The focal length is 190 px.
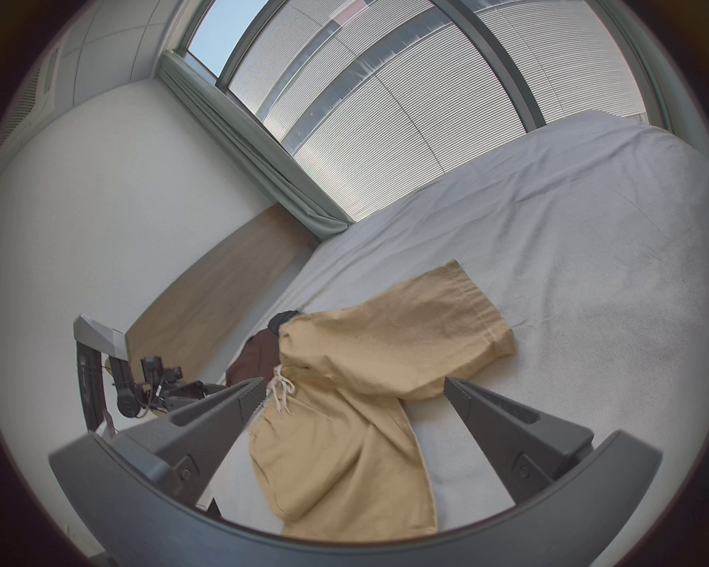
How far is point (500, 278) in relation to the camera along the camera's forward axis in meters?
0.24

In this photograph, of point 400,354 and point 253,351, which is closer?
point 400,354

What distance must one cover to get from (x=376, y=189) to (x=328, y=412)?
1229mm

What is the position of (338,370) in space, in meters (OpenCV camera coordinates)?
(-0.022, 0.130, 0.273)

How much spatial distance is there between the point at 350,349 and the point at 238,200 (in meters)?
1.32

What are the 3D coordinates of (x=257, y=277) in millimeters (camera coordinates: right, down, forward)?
(-574, -43, 1078)

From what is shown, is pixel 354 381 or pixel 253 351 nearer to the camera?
pixel 354 381

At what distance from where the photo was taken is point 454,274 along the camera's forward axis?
1.034ft

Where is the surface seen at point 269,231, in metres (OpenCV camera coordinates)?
(-0.576, -0.362, 1.223)

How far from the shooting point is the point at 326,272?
803 mm

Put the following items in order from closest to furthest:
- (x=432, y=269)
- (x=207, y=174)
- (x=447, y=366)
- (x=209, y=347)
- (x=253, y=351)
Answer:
1. (x=447, y=366)
2. (x=432, y=269)
3. (x=253, y=351)
4. (x=209, y=347)
5. (x=207, y=174)

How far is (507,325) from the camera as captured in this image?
17.3 cm

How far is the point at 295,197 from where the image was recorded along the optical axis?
1210mm

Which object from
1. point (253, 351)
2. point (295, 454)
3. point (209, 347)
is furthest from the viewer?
point (209, 347)

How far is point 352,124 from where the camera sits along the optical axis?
3.082ft

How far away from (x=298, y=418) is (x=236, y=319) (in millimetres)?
814

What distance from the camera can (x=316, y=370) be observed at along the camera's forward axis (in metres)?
0.31

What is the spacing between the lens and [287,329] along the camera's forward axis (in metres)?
0.48

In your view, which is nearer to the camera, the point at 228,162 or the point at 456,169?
the point at 456,169

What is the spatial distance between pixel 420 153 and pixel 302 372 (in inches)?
47.24

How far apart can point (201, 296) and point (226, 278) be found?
16.9 centimetres

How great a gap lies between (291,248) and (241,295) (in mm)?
495

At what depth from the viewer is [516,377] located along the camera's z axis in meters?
0.14
